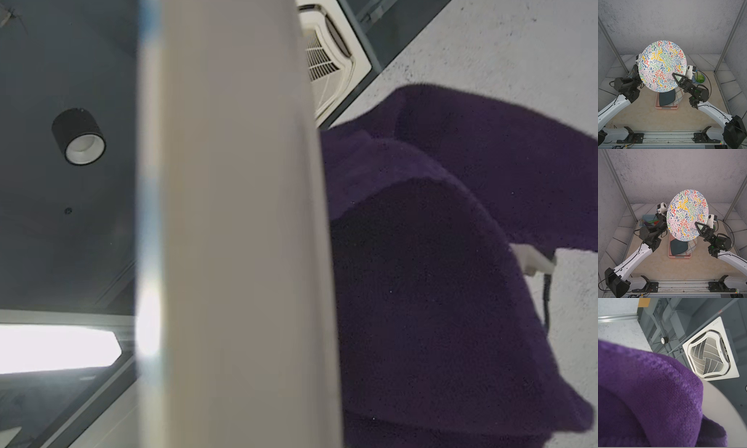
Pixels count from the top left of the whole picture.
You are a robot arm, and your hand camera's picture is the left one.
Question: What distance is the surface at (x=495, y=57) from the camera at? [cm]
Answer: 66.1 centimetres

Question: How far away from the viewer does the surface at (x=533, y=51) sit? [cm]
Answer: 64.6 centimetres

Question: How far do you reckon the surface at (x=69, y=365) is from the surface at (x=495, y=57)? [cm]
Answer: 68.9 centimetres

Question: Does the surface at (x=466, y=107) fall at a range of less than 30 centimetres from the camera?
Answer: yep

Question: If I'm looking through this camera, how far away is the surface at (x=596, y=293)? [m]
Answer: 0.595 metres

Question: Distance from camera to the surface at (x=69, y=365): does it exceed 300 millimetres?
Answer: yep

